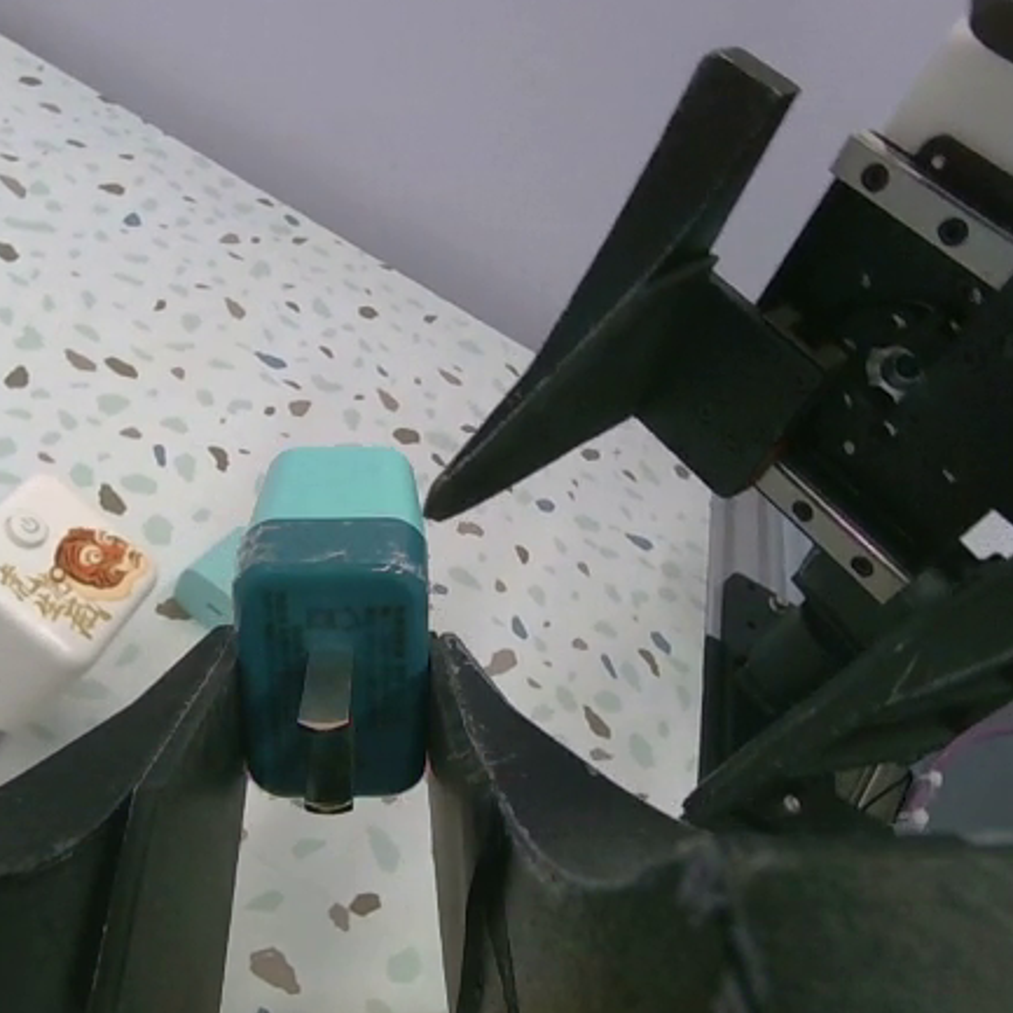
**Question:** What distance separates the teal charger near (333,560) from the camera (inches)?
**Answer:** 4.8 inches.

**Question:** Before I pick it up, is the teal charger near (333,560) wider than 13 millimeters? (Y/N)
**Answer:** Y.

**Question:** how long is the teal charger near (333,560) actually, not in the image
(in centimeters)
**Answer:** 5.8 centimeters.

